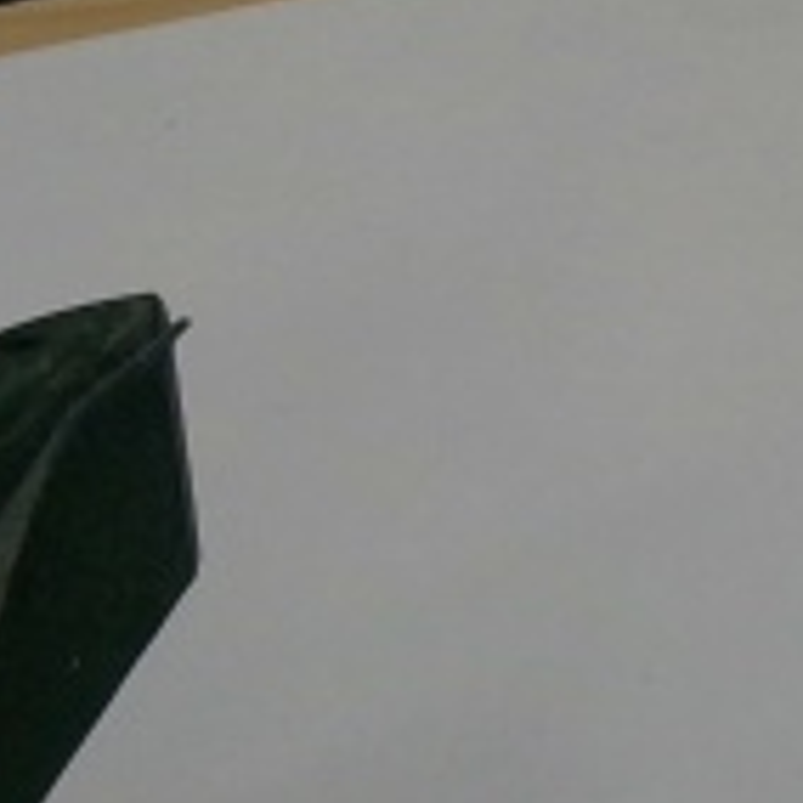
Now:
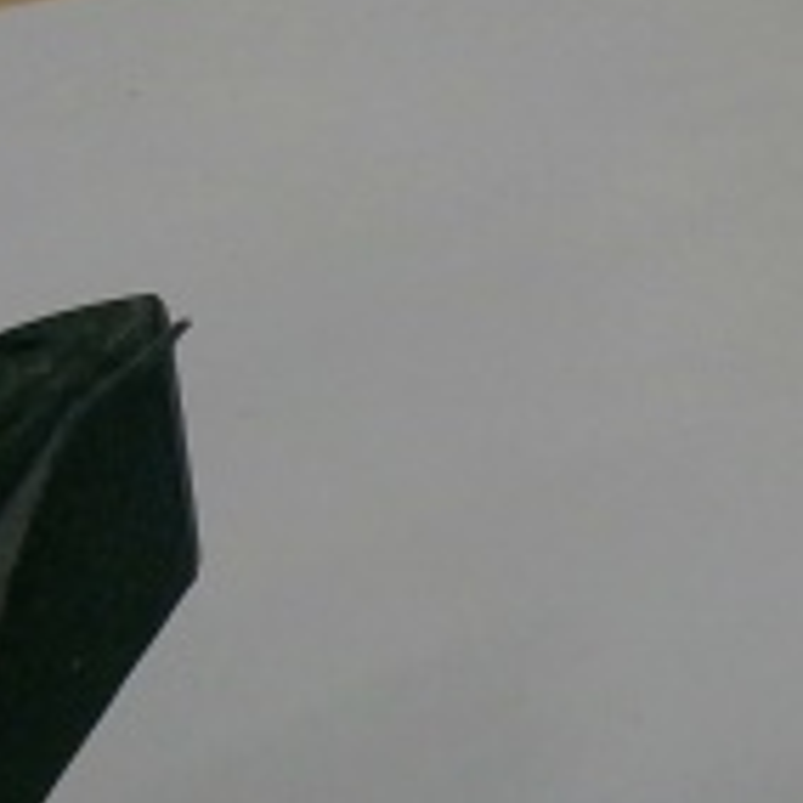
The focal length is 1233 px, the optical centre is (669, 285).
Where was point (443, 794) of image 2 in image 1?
[466, 747]
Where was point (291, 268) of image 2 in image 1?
[321, 281]
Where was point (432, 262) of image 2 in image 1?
[454, 275]
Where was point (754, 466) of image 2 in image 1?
[758, 457]
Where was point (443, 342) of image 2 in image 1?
[465, 346]
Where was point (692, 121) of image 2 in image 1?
[700, 147]
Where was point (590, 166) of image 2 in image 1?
[603, 188]
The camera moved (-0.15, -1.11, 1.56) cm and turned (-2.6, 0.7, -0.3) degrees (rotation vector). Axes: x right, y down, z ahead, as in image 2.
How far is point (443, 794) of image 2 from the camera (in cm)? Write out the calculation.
In image 1: (466, 747)
Lens distortion: small
Without the rotation = (466, 747) rotated by (2.6, -0.7, 0.3) degrees = (452, 684)
Parallax in y = 684 - 794 = -110 px
Pixels from centre = 684 - 285 = 399 px
Depth = (focal length * move down - pixels from centre * move ahead) / parallax = (1233 * (-1.11) - 399 * 1.56) / (-110) = (-1368.63 - 622.44) / (-110) = -1991.07 / (-110) = 18.1 cm
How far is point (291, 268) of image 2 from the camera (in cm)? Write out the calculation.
In image 1: (321, 281)
Lens distortion: small
Without the rotation = (321, 281) rotated by (2.6, -0.7, 0.3) degrees = (304, 223)
Parallax in y = 223 - 268 = -45 px
Pixels from centre = 223 - 285 = -62 px
Depth = (focal length * move down - pixels from centre * move ahead) / parallax = (1233 * (-1.11) - (-62) * 1.56) / (-45) = (-1368.63 - (-96.72)) / (-45) = -1271.91 / (-45) = 28.3 cm
